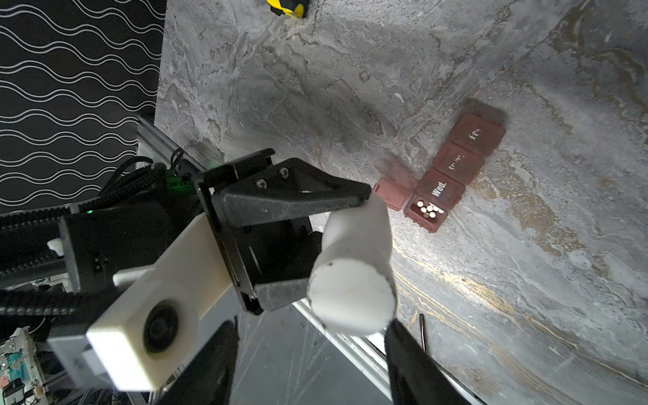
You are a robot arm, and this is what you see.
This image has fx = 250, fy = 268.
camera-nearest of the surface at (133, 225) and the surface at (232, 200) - The surface at (232, 200)
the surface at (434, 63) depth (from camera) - 10.4 inches
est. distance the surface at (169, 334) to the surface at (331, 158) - 10.7 inches
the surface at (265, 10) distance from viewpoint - 14.1 inches
